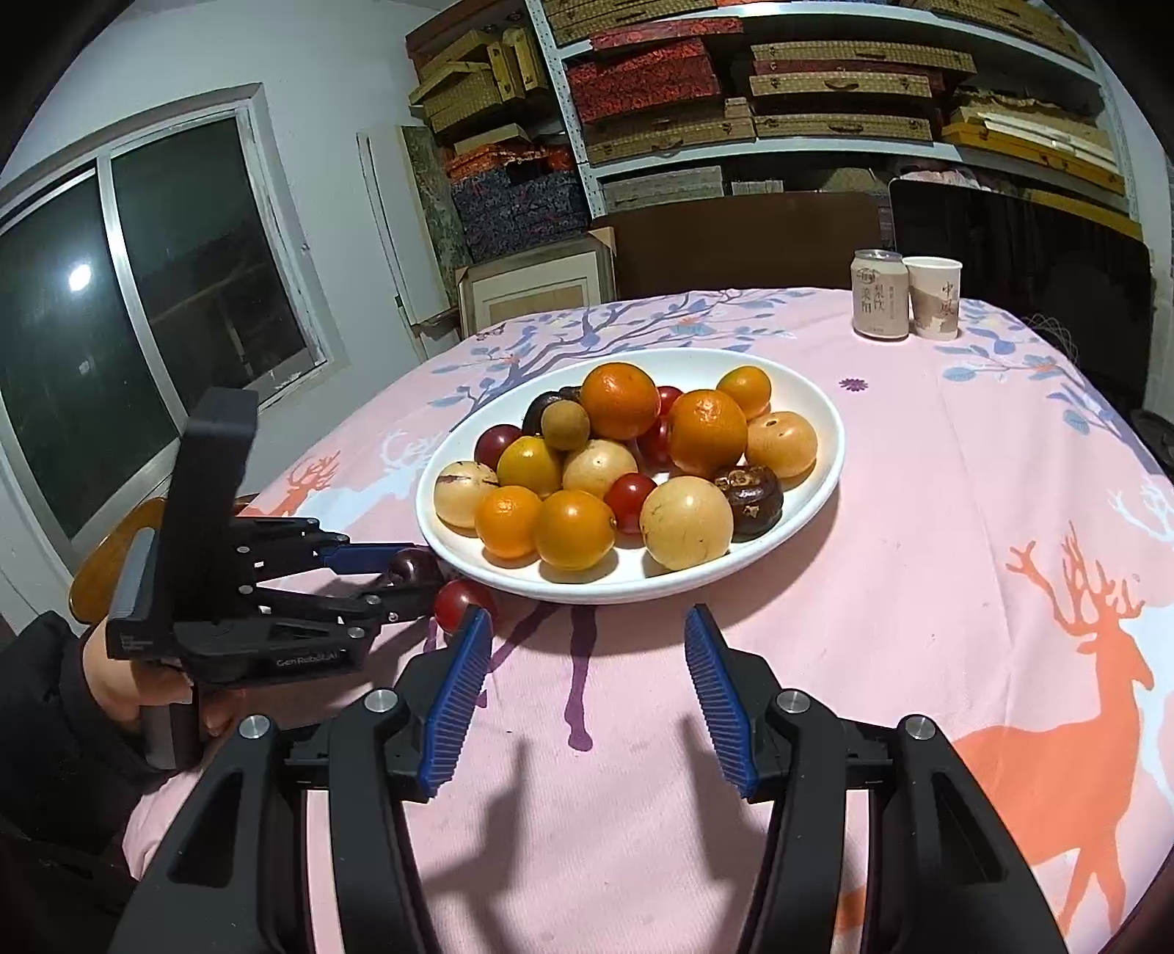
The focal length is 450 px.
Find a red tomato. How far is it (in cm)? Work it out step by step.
Pixel: (625, 498)
Edge pixels: (618, 526), (636, 473)
Size in the image = √((636 - 618)² + (526 - 473)²) = 56 px
True size ≈ 2.7 cm
Depth = focal length · true size / size in the image = 450 · 2.7 / 56 = 21.7 cm
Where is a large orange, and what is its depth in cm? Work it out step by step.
Pixel: (621, 402)
Edge pixels: (603, 364), (637, 436)
Size in the image = √((637 - 603)² + (436 - 364)²) = 80 px
True size ≈ 4.5 cm
Depth = focal length · true size / size in the image = 450 · 4.5 / 80 = 25.3 cm
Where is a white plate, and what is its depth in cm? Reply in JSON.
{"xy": [690, 362], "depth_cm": 34.2}
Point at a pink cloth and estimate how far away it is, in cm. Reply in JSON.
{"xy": [588, 823], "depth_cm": 12.4}
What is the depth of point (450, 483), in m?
0.242
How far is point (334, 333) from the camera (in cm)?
125.6
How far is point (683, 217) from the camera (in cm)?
114.3
